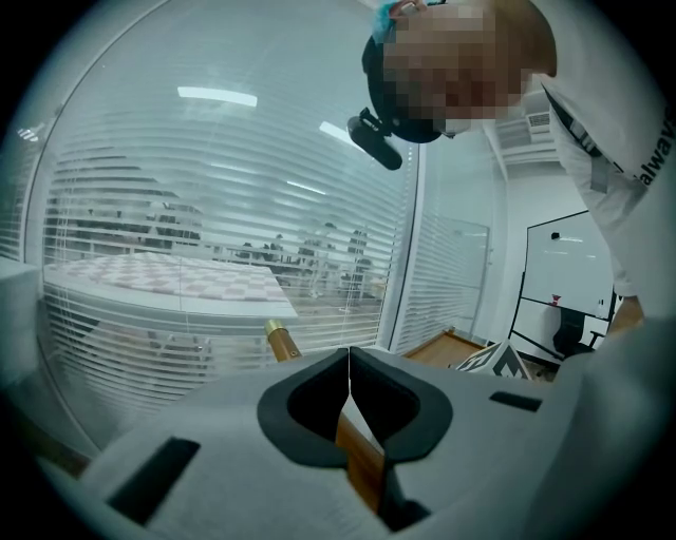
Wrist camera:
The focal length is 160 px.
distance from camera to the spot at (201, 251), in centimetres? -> 22 centimetres
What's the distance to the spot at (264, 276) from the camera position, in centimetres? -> 29 centimetres
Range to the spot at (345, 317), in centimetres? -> 41 centimetres
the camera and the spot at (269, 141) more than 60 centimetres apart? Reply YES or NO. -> NO
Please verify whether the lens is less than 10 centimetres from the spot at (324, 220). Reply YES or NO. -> NO
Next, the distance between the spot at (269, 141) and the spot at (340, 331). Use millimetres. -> 463 millimetres
